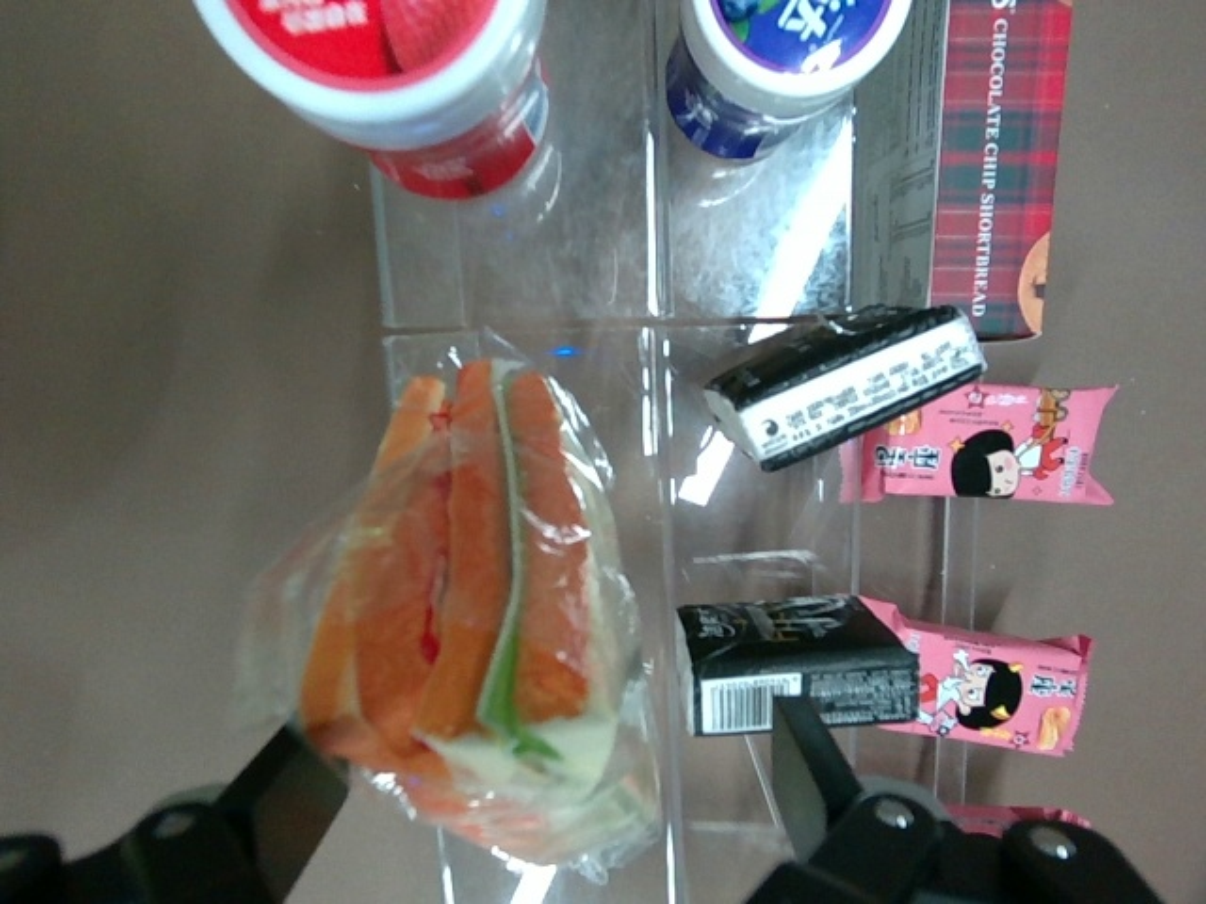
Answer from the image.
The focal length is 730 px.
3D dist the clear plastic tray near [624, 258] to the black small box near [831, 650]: 19 centimeters
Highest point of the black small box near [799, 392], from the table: 14 centimeters
